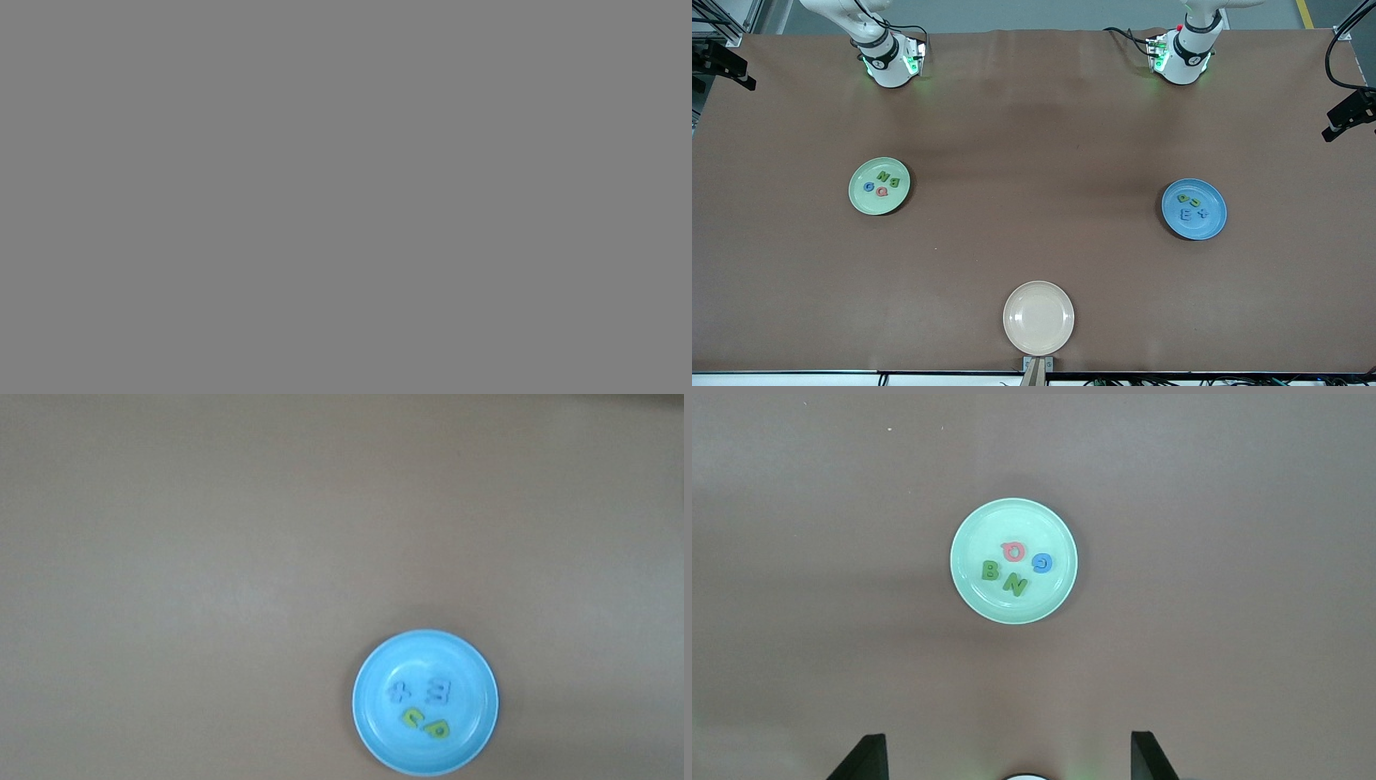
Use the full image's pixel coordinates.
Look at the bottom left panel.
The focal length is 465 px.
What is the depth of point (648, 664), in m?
0.664
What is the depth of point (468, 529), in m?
0.660
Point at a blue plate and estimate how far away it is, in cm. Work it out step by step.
Position in the image: (469, 676)
Edge pixels: (353, 702), (498, 702)
Apparent span = 498 − 353 = 145 px
Actual span ≈ 19.9 cm
Distance = focal length × actual span / apparent span = 465 × 19.9 / 145 = 63.8 cm
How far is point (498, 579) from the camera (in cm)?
66.1
